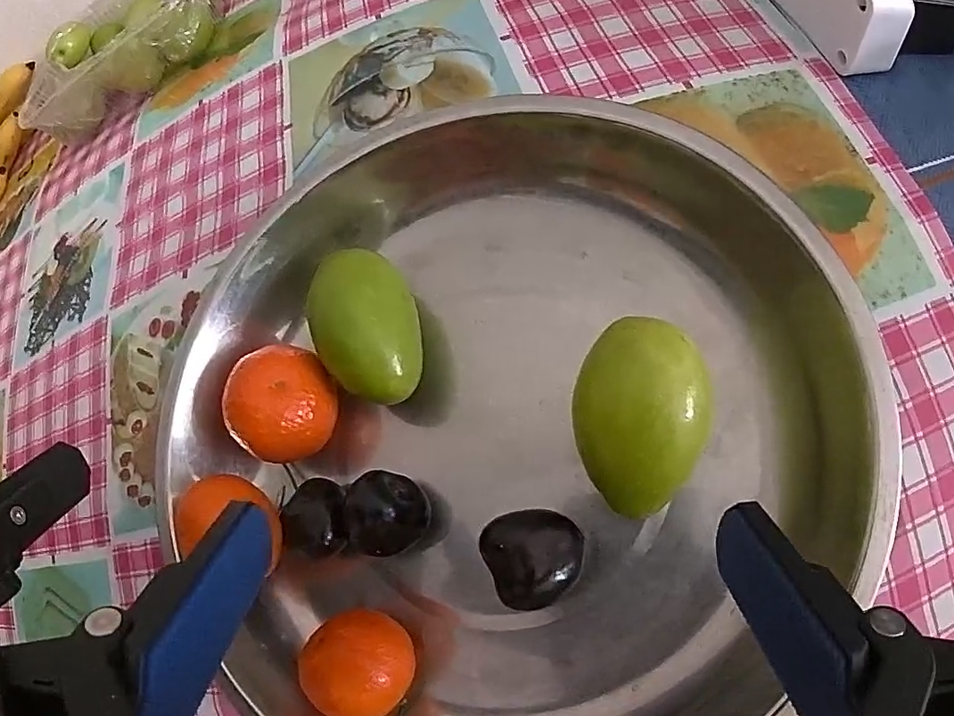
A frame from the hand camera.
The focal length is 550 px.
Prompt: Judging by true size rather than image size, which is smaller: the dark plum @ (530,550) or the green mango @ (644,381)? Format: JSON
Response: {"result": "dark plum"}

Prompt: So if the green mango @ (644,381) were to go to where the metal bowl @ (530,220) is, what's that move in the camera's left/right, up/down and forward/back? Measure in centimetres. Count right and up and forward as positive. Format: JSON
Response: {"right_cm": -2.5, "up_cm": 5.6, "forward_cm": 6.1}

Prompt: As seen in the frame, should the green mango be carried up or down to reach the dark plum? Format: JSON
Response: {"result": "down"}

